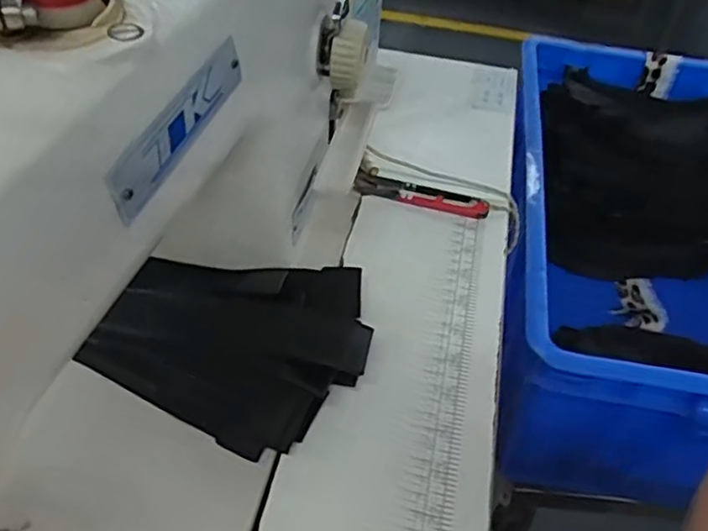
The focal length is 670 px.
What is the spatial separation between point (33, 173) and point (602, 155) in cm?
67.7

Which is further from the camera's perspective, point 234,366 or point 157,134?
point 234,366

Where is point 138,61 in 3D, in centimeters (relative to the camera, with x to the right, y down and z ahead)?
(-7.2, -6.8, 22.5)

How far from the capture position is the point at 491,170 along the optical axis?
63.6 centimetres

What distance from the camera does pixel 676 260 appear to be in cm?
81.5

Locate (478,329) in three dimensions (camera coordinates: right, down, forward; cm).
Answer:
(8.0, 4.1, 42.7)

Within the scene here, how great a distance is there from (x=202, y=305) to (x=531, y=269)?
0.27m

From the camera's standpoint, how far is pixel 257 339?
1.232ft

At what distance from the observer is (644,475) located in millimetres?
578

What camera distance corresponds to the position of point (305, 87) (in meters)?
0.42

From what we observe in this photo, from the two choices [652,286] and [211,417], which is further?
[652,286]

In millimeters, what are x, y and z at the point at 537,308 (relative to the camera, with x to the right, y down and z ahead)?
(139, 33, 503)

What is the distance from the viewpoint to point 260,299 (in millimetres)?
392

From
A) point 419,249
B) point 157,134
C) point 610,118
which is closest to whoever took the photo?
point 157,134

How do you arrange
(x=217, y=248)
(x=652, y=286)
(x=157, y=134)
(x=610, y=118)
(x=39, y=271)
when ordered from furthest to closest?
(x=652, y=286) > (x=610, y=118) > (x=217, y=248) > (x=157, y=134) > (x=39, y=271)

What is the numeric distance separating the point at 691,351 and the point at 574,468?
0.666 feet

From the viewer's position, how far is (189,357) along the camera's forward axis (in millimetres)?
381

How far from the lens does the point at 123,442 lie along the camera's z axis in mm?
360

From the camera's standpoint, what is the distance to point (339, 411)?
1.239 ft

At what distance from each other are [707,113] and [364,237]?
0.53 metres

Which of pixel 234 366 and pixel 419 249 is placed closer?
pixel 234 366

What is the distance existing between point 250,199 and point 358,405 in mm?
140

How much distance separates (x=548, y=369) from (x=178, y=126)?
339 mm
